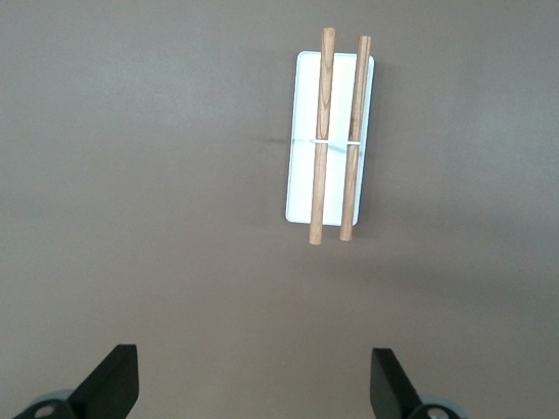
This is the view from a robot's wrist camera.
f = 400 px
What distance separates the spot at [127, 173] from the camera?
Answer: 596 millimeters
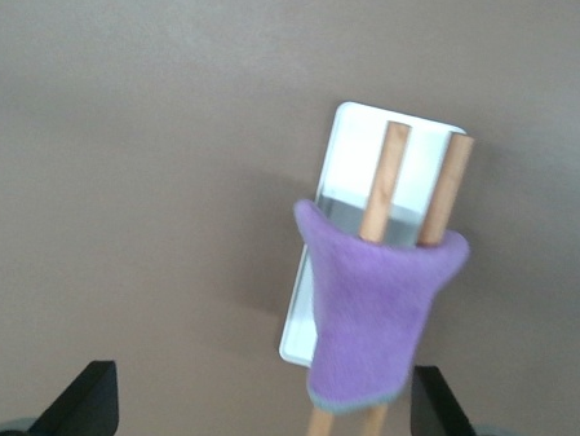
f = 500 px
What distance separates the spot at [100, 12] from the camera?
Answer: 404 millimeters
